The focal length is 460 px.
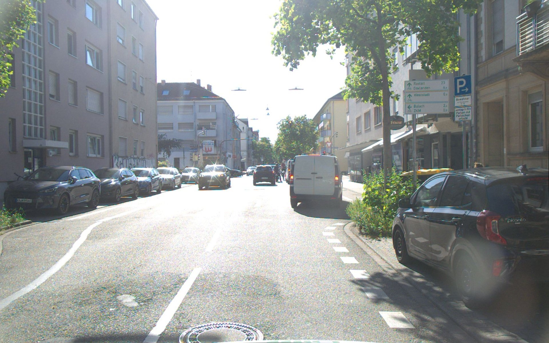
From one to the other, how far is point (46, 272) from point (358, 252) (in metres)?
5.25

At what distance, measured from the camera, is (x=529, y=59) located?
12.2 metres

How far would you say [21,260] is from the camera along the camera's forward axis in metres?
8.34

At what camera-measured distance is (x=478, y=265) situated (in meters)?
5.03

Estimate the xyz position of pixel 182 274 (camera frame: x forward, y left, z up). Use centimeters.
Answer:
(686, 143, -150)

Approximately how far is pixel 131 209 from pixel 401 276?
45.6ft

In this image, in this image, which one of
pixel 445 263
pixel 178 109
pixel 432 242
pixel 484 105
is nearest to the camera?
pixel 445 263

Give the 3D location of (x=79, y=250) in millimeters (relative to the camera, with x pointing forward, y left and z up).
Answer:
(8983, 3881, -1518)

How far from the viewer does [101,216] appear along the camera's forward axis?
15.9 meters

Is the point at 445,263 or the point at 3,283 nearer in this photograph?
the point at 445,263

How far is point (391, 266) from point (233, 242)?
11.1 ft

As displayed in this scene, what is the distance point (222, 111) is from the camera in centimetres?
7888

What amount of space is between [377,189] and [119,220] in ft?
25.9

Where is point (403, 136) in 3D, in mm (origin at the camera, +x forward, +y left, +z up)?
(23783, -6384, 1587)

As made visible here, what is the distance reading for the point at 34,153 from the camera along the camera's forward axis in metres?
22.6

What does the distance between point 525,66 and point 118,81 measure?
96.7ft

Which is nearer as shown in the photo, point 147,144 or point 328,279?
point 328,279

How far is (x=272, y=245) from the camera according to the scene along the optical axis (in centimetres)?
908

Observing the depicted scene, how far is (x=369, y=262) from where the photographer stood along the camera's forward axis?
7.64 metres

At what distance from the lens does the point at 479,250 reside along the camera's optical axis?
496 cm

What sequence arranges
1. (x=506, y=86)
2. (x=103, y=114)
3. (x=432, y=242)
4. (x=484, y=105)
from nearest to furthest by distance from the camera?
(x=432, y=242)
(x=506, y=86)
(x=484, y=105)
(x=103, y=114)

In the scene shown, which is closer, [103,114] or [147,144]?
[103,114]

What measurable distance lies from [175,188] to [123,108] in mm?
8152
